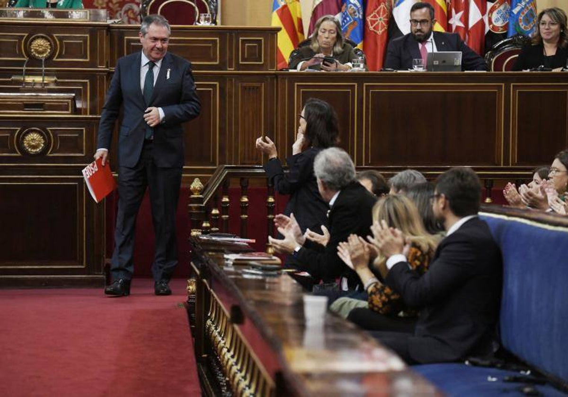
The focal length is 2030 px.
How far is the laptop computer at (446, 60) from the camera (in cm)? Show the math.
Opposite edges: (426, 61), (461, 61)
True size ≈ 27.4 cm
Size in pixels = 461 − 426 = 35 px
Depth = focal length × true size / size in pixels = 2030 × 27.4 / 35 = 1589.2 cm
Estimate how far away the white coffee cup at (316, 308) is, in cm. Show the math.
Opposite edges: (314, 295), (314, 326)
True size ≈ 7.0 cm
Size in pixels = 326 − 295 = 31 px
Depth = focal length × true size / size in pixels = 2030 × 7.0 / 31 = 458.4 cm
